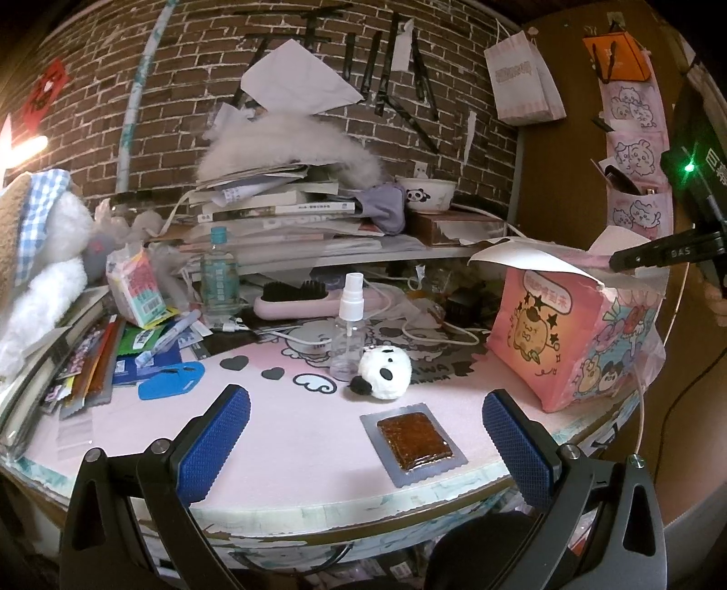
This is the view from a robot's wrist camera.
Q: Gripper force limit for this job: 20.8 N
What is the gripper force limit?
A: The gripper force limit is 20.8 N.
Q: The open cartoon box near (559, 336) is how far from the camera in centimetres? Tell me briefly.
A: About 22.1 centimetres.
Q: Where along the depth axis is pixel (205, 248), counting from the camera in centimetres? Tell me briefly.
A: That's 35.7 centimetres.
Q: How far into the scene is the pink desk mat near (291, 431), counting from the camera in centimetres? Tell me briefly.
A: Approximately 18.7 centimetres.
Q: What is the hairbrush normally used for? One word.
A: Brushing
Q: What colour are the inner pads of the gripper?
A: Blue
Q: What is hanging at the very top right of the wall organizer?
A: A small orange bag
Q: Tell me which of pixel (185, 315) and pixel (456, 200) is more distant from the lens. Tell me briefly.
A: It would be pixel (456, 200).
